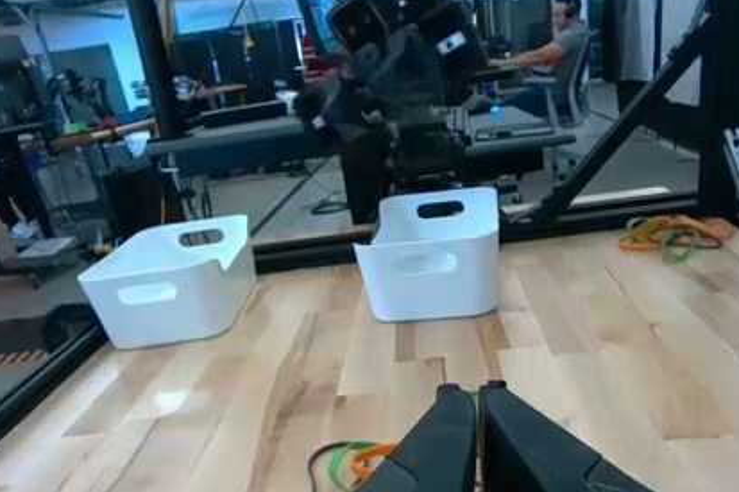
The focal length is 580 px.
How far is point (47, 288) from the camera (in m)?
3.451
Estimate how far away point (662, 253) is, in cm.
64.6
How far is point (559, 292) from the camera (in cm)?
58.5
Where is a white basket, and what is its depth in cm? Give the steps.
Position in the image: (428, 260)
Edges: (357, 261), (497, 250)
Size in the image = √((497 - 357)² + (261 - 250)²) = 140 px
True size ≈ 12.7 cm
Distance = focal length · true size / size in the image = 580 · 12.7 / 140 = 52.6 cm
